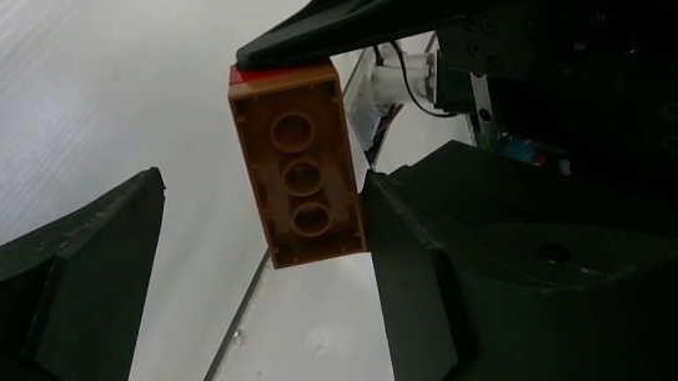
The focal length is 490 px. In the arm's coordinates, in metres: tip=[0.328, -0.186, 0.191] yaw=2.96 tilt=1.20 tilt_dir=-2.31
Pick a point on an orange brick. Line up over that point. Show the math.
Orange brick: at (299, 166)
Spot straight below the gripper: (261, 182)
Error right in the image ≈ 0.009 m
Error up in the image ≈ 0.005 m
Image right, in the arm's axes = (cos(yaw), sin(yaw)) = (cos(2.96), sin(2.96)) = (-0.984, 0.181)
Image up, in the arm's axes = (-sin(yaw), cos(yaw)) = (-0.181, -0.984)
Move = error right × image right + error up × image up = 0.009 × (-0.984, 0.181) + 0.005 × (-0.181, -0.984) = (-0.010, -0.003) m
New position = tip + move = (0.328, -0.186) + (-0.010, -0.003) = (0.318, -0.189) m
Distance to move = √((-0.010)² + (-0.003)²) = 0.010 m
Lined up before moving (within 0.02 m)? 0.010 < 0.02, so yes
